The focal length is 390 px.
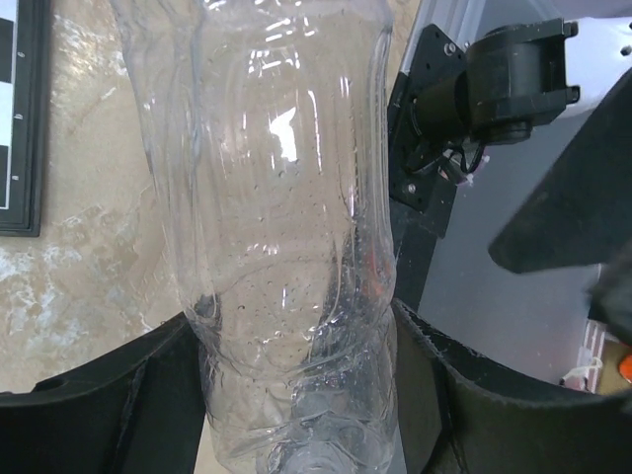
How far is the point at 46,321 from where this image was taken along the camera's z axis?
9.66 inches

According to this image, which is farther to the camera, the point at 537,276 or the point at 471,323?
the point at 537,276

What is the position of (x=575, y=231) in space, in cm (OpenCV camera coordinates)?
(7.8, -0.3, 11.8)

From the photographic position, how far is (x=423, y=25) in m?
0.42

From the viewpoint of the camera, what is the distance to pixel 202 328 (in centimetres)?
11.8

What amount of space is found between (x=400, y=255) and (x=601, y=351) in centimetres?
50.5

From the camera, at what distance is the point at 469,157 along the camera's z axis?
1.432ft

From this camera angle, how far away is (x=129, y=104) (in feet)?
0.88

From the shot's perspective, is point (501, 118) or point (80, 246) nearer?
point (80, 246)

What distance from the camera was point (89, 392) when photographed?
0.06 metres

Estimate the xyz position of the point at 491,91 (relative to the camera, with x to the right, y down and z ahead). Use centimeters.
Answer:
(13.2, -11.7, 29.9)

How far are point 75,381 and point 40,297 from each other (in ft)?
0.71

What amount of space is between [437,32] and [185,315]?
16.97 inches

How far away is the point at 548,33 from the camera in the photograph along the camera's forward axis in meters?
0.28

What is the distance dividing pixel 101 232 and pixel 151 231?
3.2cm

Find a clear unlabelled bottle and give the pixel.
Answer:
(286, 197)

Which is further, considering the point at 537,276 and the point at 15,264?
the point at 537,276

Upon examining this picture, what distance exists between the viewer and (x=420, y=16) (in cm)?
42.0
